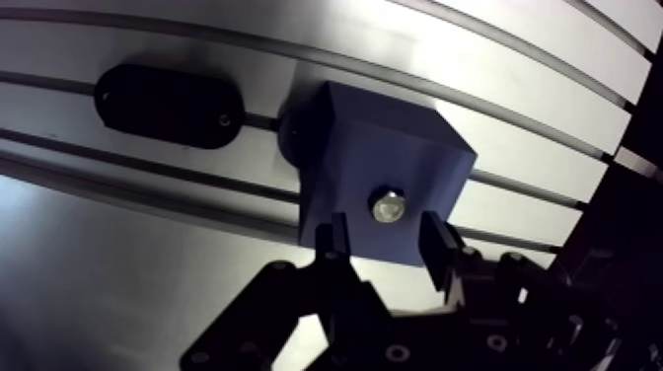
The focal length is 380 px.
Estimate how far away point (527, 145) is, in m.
0.25
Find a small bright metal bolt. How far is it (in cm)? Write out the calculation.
Location: (388, 209)
Edge pixels: (380, 221), (396, 194)
Apparent size = sqrt((396 - 380)^2 + (221 - 194)^2) = 31 px
Real size ≈ 1.6 cm
Depth = focal length * real size / apparent size = 380 * 1.6 / 31 = 19.6 cm
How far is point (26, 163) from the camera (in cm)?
24.8
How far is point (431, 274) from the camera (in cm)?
15.7
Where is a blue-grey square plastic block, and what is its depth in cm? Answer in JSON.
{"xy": [378, 143], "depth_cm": 17.6}
